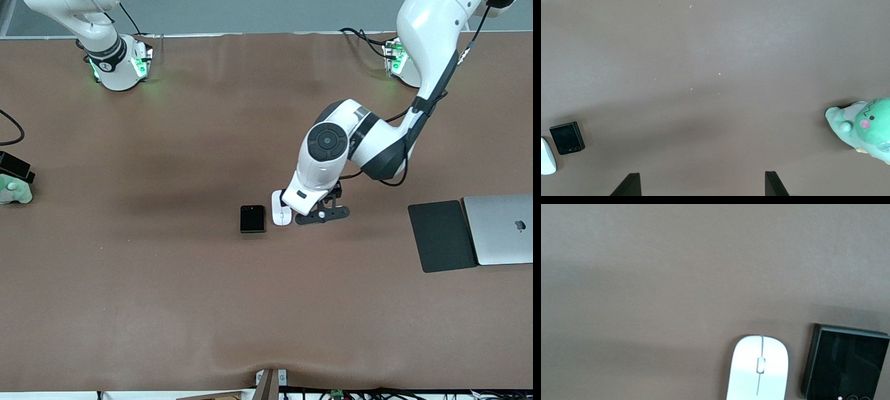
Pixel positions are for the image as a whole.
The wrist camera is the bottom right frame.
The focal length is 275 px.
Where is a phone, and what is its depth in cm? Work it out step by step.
Location: (845, 366)
Endpoints: (807, 360), (879, 374)
Span in pixels = √((879 - 807)² + (374 - 360)²) = 73 px
Actual span ≈ 7.5 cm
Depth = focal length × actual span / span in pixels = 275 × 7.5 / 73 = 28.3 cm
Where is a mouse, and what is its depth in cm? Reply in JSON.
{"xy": [756, 385], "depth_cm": 26.9}
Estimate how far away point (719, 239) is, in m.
0.267
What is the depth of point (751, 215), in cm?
26.3
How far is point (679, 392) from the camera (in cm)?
29.7
